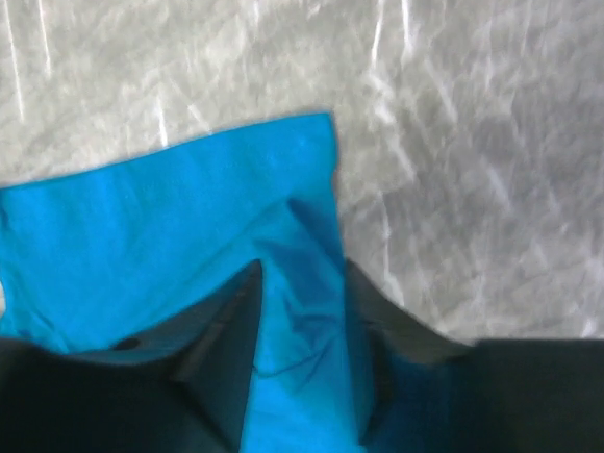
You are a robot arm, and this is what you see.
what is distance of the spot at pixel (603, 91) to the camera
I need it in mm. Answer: 146 millimeters
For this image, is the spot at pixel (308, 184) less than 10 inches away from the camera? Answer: Yes
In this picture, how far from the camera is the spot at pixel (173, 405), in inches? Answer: 2.5 inches
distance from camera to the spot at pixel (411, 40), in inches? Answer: 6.0 inches
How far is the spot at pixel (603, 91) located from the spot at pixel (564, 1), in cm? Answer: 3.6 centimeters
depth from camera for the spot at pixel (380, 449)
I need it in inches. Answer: 2.9 inches
